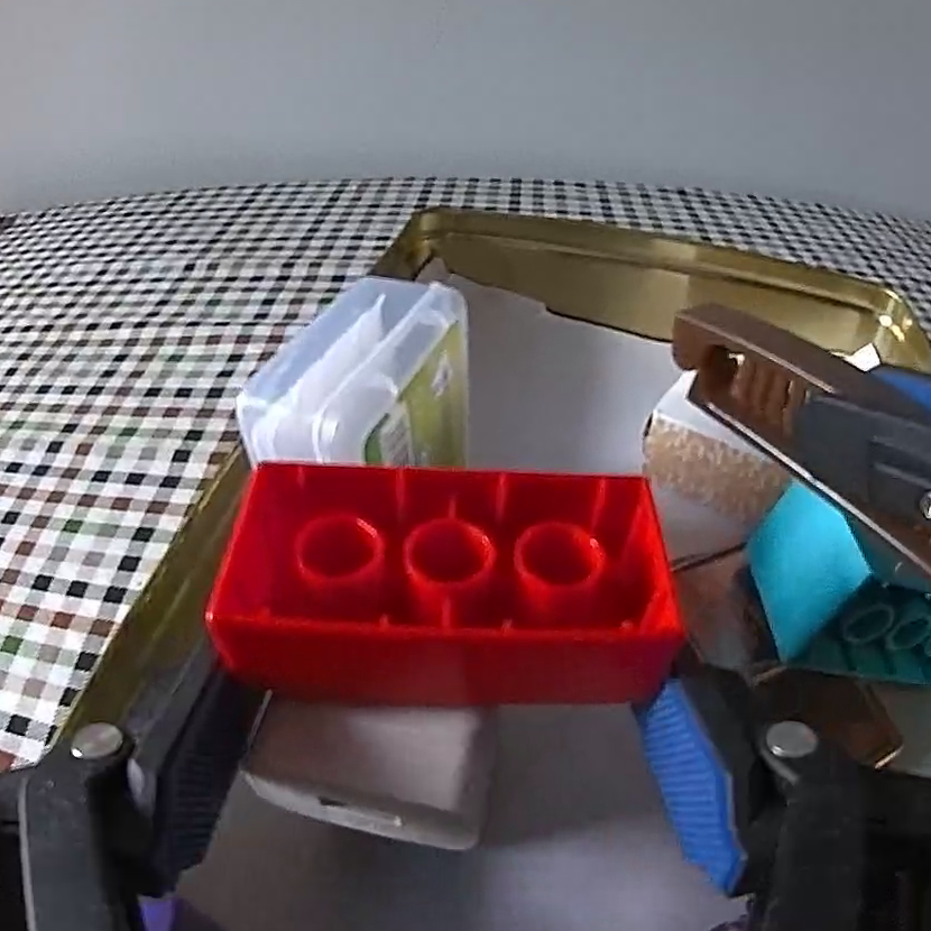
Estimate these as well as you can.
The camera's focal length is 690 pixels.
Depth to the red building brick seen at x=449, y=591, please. 8.9 centimeters
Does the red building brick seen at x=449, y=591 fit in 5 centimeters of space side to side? yes
